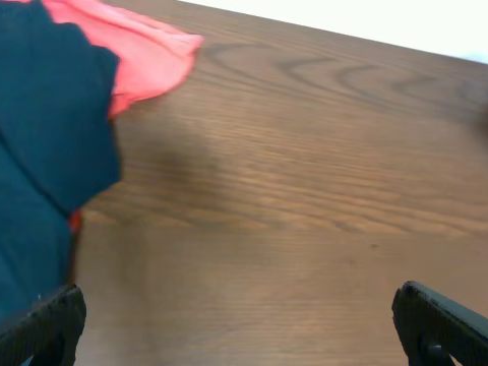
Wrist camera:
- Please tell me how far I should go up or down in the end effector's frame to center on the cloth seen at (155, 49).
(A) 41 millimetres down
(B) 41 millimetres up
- B
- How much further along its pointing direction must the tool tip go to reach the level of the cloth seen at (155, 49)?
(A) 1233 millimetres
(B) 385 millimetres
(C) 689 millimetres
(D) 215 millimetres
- B
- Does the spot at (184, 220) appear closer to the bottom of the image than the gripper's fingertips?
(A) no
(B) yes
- A
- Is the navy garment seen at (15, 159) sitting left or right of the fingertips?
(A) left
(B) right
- A
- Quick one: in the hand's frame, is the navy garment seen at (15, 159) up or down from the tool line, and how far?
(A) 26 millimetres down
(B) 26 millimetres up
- A
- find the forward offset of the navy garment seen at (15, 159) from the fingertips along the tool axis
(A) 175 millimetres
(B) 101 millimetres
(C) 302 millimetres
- A
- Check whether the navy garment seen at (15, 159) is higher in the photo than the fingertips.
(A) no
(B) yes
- B
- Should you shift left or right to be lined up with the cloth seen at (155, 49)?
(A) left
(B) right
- A
